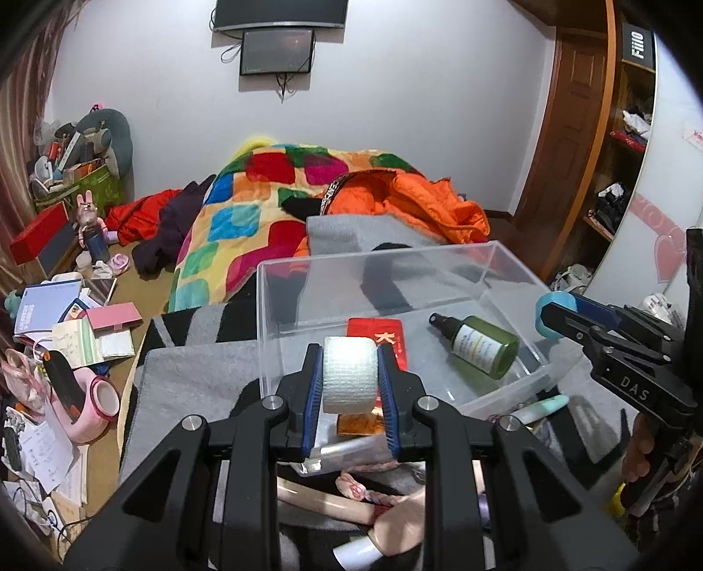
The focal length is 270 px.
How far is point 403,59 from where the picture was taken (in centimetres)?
123.3

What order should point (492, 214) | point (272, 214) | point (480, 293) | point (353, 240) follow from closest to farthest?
1. point (480, 293)
2. point (353, 240)
3. point (272, 214)
4. point (492, 214)

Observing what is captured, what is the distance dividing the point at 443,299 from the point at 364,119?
158.8 centimetres

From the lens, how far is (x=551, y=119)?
1.449m

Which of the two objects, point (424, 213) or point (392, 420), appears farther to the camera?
point (424, 213)

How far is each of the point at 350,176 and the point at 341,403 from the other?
552mm

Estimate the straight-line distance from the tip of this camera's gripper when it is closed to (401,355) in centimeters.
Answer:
11.2

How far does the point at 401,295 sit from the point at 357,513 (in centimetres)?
20.9

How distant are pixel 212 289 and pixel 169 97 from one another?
1498 mm

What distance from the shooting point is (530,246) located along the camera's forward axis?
196.0 centimetres

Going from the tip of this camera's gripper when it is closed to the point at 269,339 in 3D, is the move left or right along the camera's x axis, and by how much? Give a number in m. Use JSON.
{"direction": "left", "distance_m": 0.055}

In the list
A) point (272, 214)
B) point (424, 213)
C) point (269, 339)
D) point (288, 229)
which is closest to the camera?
point (269, 339)

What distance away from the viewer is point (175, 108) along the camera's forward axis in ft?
3.566

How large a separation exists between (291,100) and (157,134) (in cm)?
86.2

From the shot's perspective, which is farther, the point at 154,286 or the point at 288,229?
the point at 154,286

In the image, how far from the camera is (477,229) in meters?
0.506

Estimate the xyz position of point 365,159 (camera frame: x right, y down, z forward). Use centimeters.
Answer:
(4.7, -45.3, 91.0)

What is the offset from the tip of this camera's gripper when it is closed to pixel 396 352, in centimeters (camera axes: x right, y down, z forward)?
(4.0, 2.6, 10.1)

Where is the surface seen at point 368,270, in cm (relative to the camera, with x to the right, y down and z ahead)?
(1.5, -1.3, 24.8)

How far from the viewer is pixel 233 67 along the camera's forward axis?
105.0 cm

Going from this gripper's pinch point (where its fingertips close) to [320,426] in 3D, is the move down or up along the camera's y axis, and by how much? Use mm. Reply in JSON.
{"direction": "down", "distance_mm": 73}

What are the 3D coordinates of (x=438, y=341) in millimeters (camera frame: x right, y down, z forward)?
(87, 57, 259)

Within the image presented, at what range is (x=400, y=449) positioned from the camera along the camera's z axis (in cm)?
6.3

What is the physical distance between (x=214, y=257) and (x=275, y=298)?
341 millimetres

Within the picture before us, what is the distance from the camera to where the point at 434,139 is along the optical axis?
5.456 feet

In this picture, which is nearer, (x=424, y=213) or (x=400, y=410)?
(x=400, y=410)

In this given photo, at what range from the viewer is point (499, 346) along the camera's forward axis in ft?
0.614
